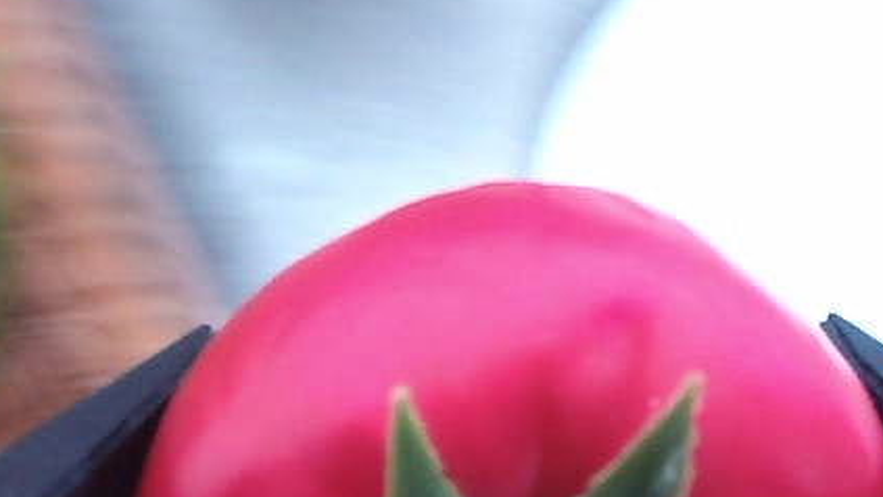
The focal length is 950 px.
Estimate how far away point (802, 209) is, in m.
0.29
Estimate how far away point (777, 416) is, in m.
0.08
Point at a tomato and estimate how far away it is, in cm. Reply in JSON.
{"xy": [539, 316], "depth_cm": 8.1}
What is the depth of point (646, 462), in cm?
7.2
